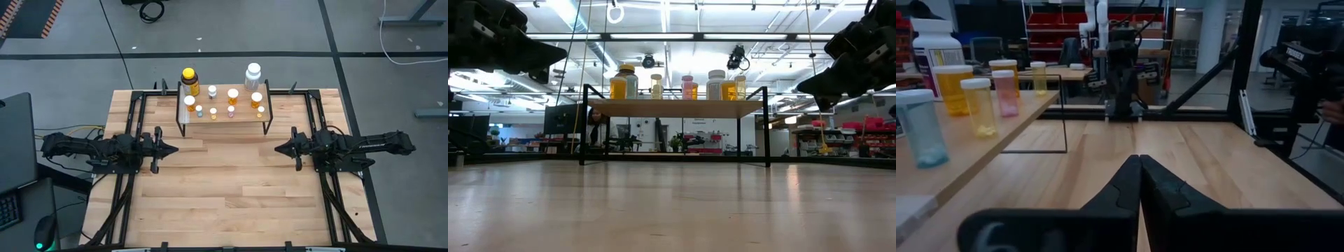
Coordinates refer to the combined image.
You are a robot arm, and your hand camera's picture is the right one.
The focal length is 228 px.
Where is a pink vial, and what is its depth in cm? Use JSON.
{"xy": [1004, 91], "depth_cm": 30.5}
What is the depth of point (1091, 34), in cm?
246.8
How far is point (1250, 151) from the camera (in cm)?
55.6
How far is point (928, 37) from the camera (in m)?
0.36
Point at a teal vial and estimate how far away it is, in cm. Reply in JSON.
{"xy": [921, 129], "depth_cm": 18.3}
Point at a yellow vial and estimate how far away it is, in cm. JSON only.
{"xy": [978, 105], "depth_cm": 23.6}
